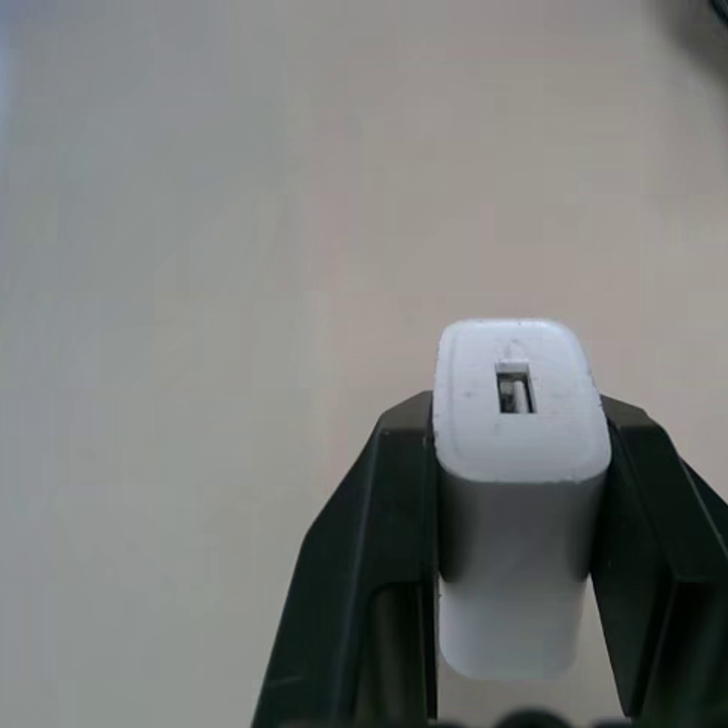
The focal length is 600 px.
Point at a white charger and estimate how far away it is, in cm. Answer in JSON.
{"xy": [517, 486], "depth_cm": 7.4}
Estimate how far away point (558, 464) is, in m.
0.075
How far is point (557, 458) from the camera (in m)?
0.075
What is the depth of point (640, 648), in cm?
6.9
